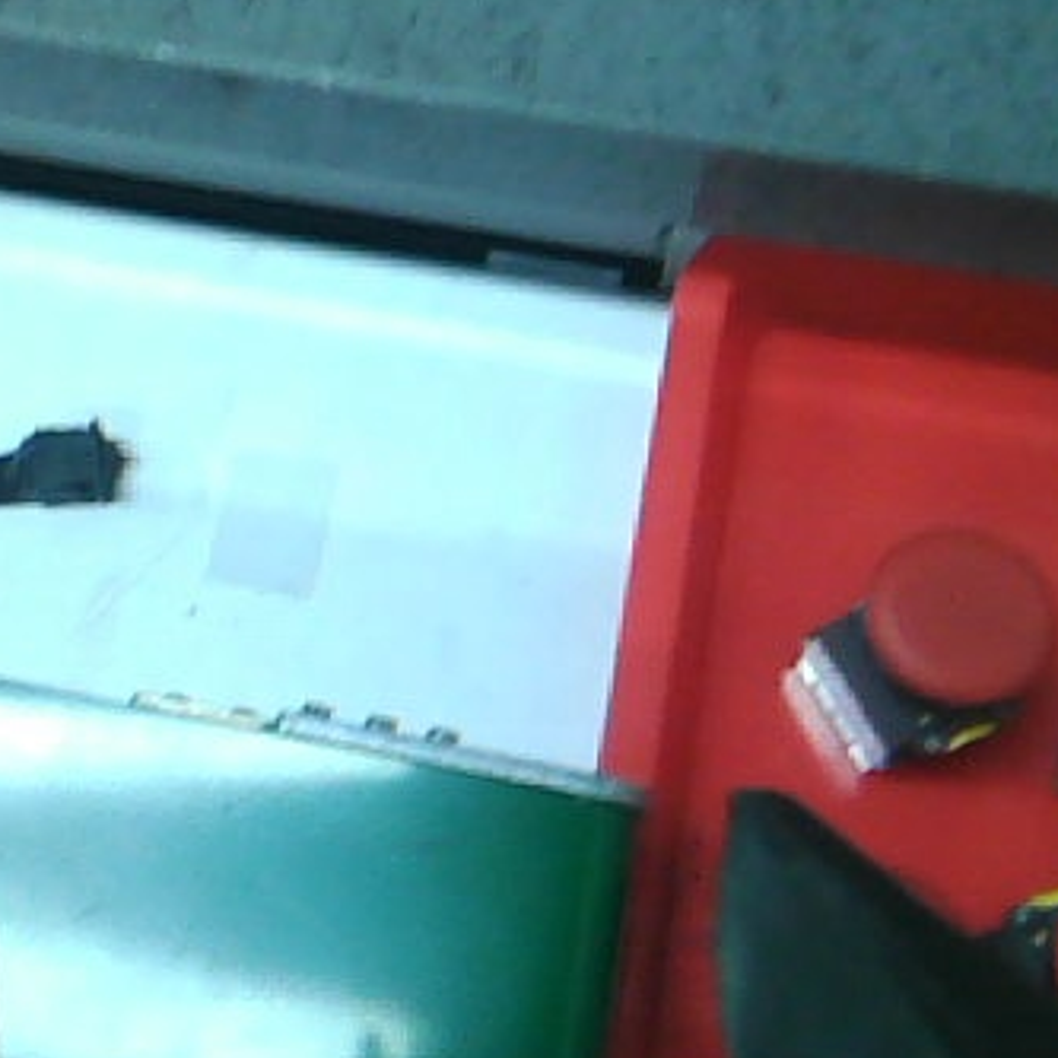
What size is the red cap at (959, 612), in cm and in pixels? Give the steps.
Physical size ≈ 3.6 cm
Endpoints: (959, 532), (959, 703)
Apparent size = 703 - 532 = 171 px
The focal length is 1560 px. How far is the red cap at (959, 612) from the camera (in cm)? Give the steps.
Distance from the camera = focal length * physical size / apparent size = 1560 * 3.6 / 171 = 32.8 cm
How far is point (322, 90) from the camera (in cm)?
36.8
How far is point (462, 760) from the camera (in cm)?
32.9
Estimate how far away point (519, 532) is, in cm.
42.0
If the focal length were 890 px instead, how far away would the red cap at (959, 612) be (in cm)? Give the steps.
Distance from the camera = focal length * physical size / apparent size = 890 * 3.6 / 171 = 18.7 cm
